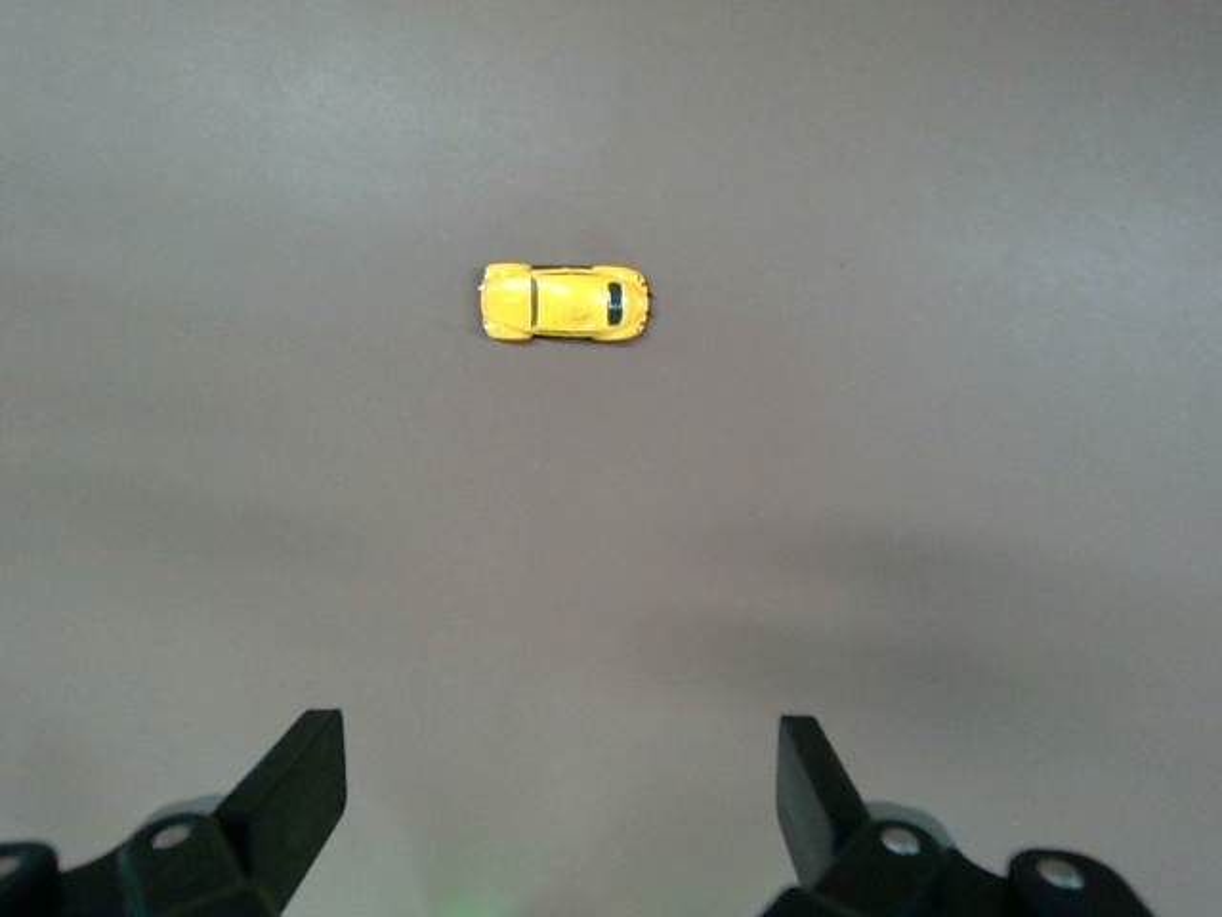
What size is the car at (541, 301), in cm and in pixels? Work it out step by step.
True span ≈ 10.6 cm
Edges: (480, 301), (648, 301)
Span in pixels = 648 - 480 = 168 px
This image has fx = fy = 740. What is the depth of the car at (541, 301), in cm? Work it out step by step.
Depth = focal length * true span / span in pixels = 740 * 10.6 / 168 = 46.7 cm
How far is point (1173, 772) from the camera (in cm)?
53.1
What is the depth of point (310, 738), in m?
0.135
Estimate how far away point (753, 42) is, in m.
0.447
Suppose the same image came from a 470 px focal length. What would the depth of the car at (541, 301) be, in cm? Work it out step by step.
Depth = focal length * true span / span in pixels = 470 * 10.6 / 168 = 29.7 cm
